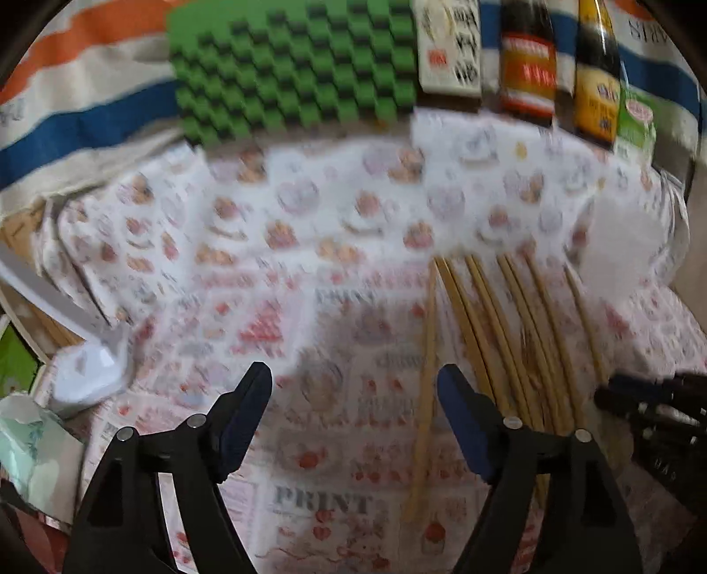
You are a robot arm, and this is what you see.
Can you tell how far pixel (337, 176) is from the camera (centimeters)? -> 20.9 centimeters
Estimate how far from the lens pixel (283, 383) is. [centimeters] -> 17.5 centimeters
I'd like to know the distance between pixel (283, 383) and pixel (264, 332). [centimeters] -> 5.2 centimeters
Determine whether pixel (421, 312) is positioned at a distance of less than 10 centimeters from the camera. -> nope
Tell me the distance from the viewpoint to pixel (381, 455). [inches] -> 5.3 inches
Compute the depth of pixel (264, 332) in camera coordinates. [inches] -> 8.3 inches
